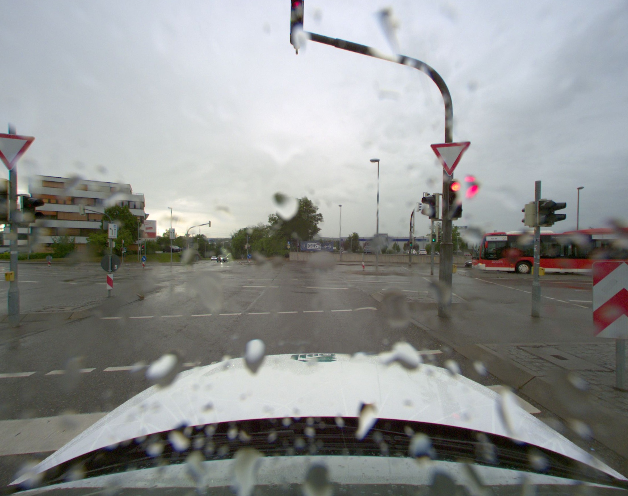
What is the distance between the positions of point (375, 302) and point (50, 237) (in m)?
70.9

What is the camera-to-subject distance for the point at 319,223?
51.9 m

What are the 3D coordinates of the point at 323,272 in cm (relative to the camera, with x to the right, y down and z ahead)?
(71, 176, 1987)

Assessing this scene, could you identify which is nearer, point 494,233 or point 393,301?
point 393,301

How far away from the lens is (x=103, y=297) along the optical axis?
8.63m

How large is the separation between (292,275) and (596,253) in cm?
2137

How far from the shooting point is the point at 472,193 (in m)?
6.22

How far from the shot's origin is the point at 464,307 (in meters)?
7.50

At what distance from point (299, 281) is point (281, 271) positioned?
24.0ft

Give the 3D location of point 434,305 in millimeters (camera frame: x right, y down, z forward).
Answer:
(3199, 1510, 7375)

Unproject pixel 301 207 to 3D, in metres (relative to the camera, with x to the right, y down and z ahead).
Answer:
(-2.23, -6.78, 47.33)

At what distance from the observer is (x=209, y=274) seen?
65.2 ft

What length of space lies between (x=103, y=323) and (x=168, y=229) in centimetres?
3253

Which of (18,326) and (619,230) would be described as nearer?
(18,326)

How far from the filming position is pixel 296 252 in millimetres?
46138

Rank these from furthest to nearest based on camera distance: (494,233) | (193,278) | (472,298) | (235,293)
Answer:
(494,233) → (193,278) → (235,293) → (472,298)

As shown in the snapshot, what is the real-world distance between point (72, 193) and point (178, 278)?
56.9 m

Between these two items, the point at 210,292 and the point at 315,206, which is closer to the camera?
the point at 210,292

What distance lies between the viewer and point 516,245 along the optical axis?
21100 mm

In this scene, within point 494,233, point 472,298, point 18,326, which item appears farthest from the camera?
point 494,233

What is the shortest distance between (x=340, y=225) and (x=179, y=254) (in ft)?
138

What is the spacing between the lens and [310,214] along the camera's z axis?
4971 cm

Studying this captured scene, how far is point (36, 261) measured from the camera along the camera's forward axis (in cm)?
4700
